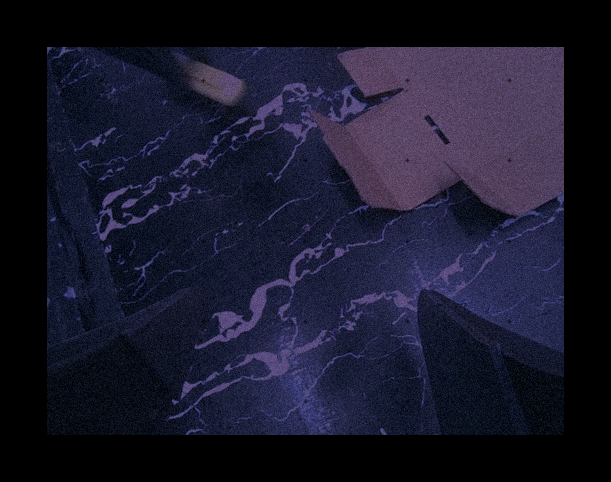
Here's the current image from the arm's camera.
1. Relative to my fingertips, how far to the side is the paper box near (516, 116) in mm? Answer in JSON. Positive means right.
{"right_mm": 151}
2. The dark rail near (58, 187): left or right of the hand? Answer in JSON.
{"answer": "left"}
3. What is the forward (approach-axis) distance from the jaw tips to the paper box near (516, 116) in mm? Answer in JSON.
{"answer_mm": 173}
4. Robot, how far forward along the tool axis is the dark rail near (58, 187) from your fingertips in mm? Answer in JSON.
{"answer_mm": 193}
